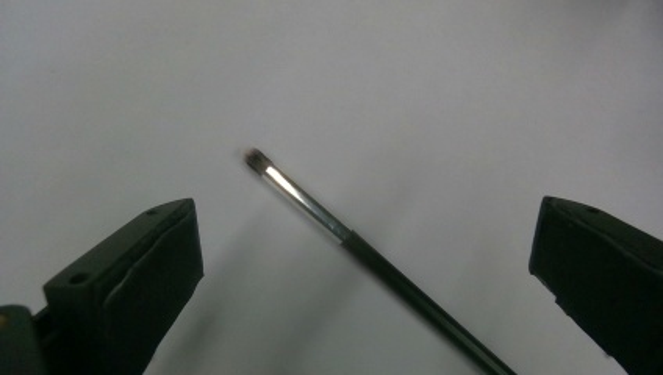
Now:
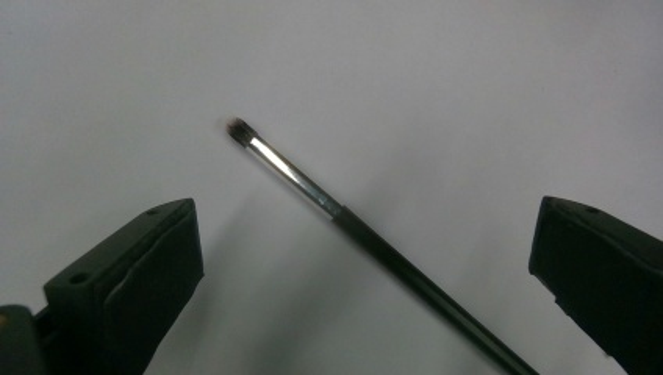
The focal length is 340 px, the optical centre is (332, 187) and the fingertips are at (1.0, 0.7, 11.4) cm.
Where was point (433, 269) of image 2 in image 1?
[433, 284]
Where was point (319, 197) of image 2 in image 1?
[329, 222]
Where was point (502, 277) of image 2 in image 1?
[499, 284]
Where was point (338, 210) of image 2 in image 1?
[347, 234]
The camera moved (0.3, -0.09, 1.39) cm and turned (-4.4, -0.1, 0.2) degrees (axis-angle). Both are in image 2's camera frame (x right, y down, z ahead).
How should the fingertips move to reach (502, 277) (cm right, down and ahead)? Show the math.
Same point in image 1: (499, 284)
Lens distortion: small, but there's too little parallax to triangulate reliably
Estimated depth ≈ 14.0 cm
Right of the camera = (x − centre x) × depth ÷ focal length = (502 − 332) × 14.0 ÷ 340 = 7.0 cm
Down from the camera = (y − centre y) × depth ÷ focal length = (277 − 187) × 14.0 ÷ 340 = 3.7 cm
From the fingertips = (right, down, depth) − fingertips = (7.0, 3.7, 14.0) − (1.0, 0.7, 11.4) = (6.0, 3.0, 2.6) cm
Would closing now pinch that exact spot? no
